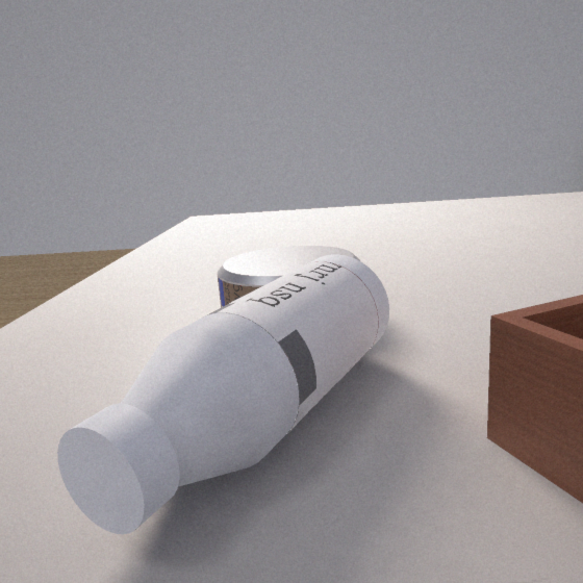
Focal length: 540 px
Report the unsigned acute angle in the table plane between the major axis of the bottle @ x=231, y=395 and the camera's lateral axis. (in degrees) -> 61°
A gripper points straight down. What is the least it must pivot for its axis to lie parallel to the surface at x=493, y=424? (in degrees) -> 0°
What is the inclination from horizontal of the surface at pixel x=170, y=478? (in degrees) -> 85°
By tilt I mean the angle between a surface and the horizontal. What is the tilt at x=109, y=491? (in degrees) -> 90°
